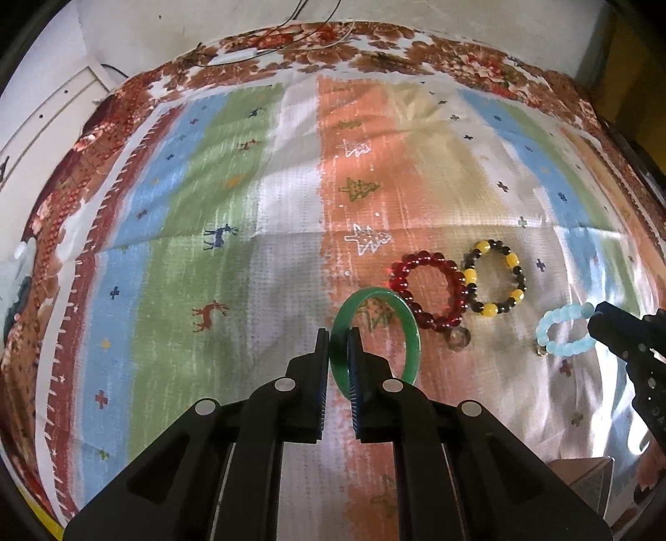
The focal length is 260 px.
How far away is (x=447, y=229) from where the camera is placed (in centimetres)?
23.4

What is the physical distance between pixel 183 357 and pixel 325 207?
19.0 cm

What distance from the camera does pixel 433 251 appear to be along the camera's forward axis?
0.730 feet

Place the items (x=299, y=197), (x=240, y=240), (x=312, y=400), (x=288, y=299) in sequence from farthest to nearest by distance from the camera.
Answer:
1. (x=299, y=197)
2. (x=240, y=240)
3. (x=288, y=299)
4. (x=312, y=400)

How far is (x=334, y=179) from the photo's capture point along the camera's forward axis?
0.26 m

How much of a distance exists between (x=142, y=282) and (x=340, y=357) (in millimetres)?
218

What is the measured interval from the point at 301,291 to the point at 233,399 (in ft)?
0.33

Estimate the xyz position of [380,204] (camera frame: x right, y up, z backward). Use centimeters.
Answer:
(4.3, 7.0, -24.8)

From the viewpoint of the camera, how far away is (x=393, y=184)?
10.28 inches

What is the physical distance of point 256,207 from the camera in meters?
0.24

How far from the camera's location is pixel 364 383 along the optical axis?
3.17 inches

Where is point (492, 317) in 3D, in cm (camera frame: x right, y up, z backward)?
(13.5, -3.7, -19.2)

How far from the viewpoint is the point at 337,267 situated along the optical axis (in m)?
0.21

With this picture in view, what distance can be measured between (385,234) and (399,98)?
311mm

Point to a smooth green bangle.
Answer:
(410, 328)

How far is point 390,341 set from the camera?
0.18m

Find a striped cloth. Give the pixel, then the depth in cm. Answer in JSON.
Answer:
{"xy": [291, 232], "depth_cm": 23.0}

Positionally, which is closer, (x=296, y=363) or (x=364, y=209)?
(x=296, y=363)

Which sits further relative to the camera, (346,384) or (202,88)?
(202,88)
